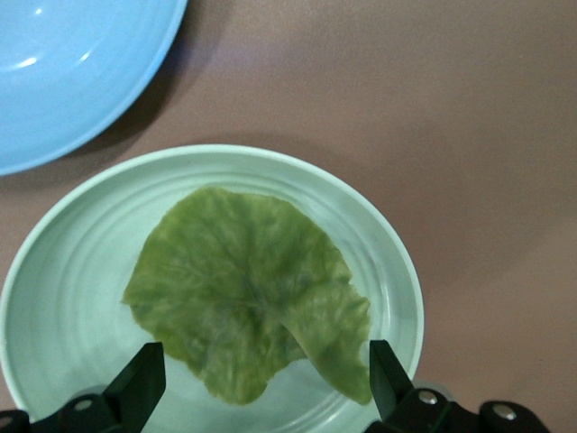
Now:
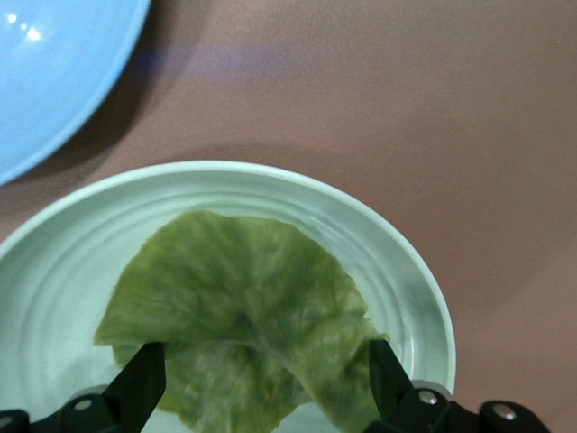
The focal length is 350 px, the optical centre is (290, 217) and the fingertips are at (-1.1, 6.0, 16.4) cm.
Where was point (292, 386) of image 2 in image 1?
[286, 343]
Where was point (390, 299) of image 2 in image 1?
[372, 271]
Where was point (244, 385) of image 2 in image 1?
[245, 340]
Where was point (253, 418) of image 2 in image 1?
[251, 368]
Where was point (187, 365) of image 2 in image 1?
[196, 321]
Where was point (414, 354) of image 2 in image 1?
[390, 320]
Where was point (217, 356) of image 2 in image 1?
[222, 314]
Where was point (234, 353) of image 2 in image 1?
[237, 312]
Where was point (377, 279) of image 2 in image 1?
[361, 253]
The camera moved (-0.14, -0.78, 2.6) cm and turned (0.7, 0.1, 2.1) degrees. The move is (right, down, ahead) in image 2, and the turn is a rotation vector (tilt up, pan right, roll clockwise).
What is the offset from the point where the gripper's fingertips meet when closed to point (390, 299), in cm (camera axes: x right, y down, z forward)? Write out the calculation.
In image 1: (372, 271)
Lens distortion: small
Without the rotation = (372, 271) rotated by (-0.7, -0.1, -2.1) degrees = (374, 272)
Shift in y = 272 − 299 = -27 px
Pixels from centre = 272 − 217 = 55 px
Depth = (focal length × move down − pixels from centre × move ahead) / shift = (350 × (-0.78) − 55 × 2.6) / (-27) = (-273 − 143) / (-27) = -416 / (-27) = 15.4 cm
Right of the camera = (x − centre x) × depth / focal length = (390 − 290) × 15.4 / 350 = 4.4 cm
Down from the camera = (y − centre y) × depth / focal length = (299 − 217) × 15.4 / 350 = 3.6 cm
Offset = (right, down, depth) − fingertips = (4.4, 3.6, 15.4) − (-1.1, 6.0, 16.4) = (5.5, -2.4, -1.0) cm
Between the fingers? no
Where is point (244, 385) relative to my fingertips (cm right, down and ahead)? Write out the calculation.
In image 1: (245, 340)
Lens distortion: small
Without the rotation = (245, 340) rotated by (-0.7, -0.1, -2.1) degrees = (249, 346)
Shift in y = 346 − 385 = -39 px
Pixels from centre = 346 − 217 = 129 px
Depth = (focal length × move down − pixels from centre × move ahead) / shift = (350 × (-0.78) − 129 × 2.6) / (-39) = (-273 − 335.4) / (-39) = -608.4 / (-39) = 15.6 cm
Right of the camera = (x − centre x) × depth / focal length = (244 − 290) × 15.6 / 350 = -2.1 cm
Down from the camera = (y − centre y) × depth / focal length = (385 − 217) × 15.6 / 350 = 7.5 cm
Offset = (right, down, depth) − fingertips = (-2.1, 7.5, 15.6) − (-1.1, 6.0, 16.4) = (-1.0, 1.5, -0.8) cm
Between the fingers? maybe
